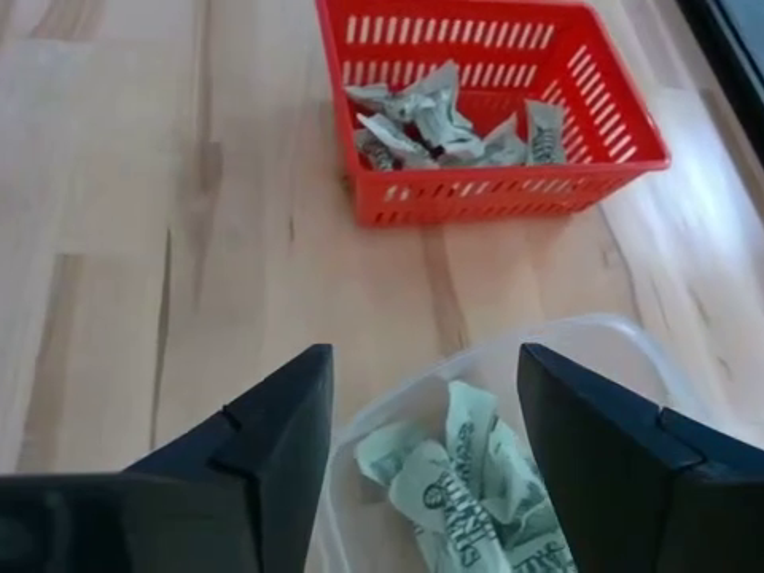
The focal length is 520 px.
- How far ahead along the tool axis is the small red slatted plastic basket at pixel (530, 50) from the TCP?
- ~22.4 centimeters
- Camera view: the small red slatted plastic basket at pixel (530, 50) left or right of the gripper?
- right
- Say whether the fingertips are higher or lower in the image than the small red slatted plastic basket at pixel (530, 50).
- lower
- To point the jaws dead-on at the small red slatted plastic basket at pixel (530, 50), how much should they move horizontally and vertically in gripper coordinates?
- 7.0 centimeters right, then 7.6 centimeters up
